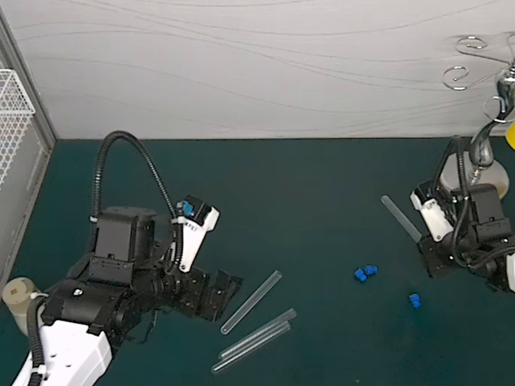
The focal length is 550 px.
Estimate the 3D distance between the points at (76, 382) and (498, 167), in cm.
94.6
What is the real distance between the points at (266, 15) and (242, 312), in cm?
54.5
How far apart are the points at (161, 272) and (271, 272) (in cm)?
35.5
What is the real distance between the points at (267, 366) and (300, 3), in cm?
64.0
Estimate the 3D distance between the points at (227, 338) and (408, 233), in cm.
36.8
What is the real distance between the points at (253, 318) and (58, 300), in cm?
44.8
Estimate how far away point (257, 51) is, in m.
1.102
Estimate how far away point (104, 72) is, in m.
1.129
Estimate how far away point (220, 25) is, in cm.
105.4
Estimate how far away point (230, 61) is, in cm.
110.1
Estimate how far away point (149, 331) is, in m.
0.687
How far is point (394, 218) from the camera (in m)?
1.018
